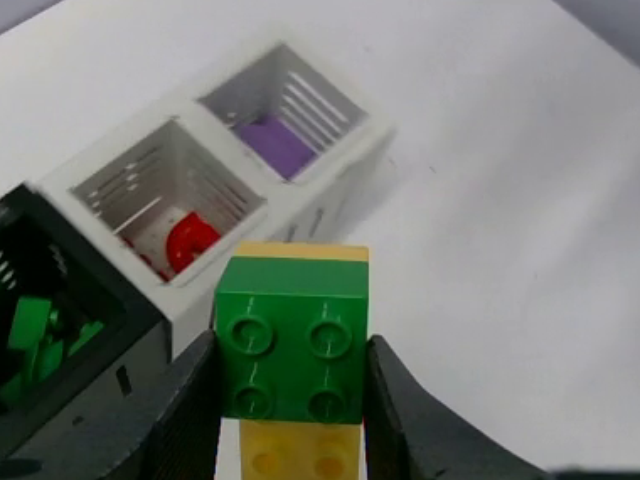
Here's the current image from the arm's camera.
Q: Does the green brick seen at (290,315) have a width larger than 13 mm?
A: yes
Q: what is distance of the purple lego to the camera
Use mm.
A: The purple lego sits about 448 mm away.
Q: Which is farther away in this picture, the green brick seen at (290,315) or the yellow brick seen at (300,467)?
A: I think the yellow brick.
